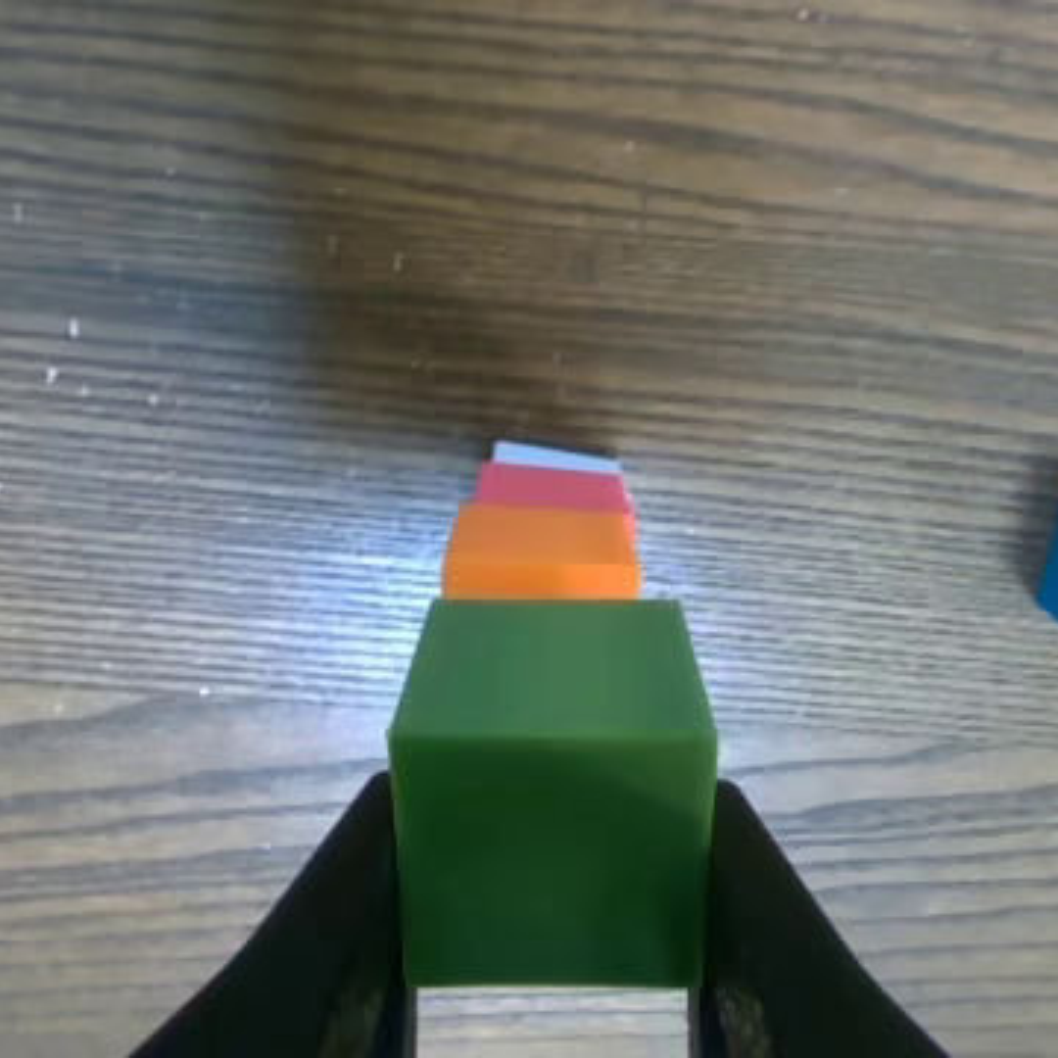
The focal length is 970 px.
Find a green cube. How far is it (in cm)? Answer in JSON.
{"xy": [556, 730], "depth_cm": 7.8}
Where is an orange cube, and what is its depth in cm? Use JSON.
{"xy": [530, 553], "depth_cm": 13.2}
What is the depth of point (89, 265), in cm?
18.7
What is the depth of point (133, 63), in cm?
17.7
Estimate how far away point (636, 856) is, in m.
0.08
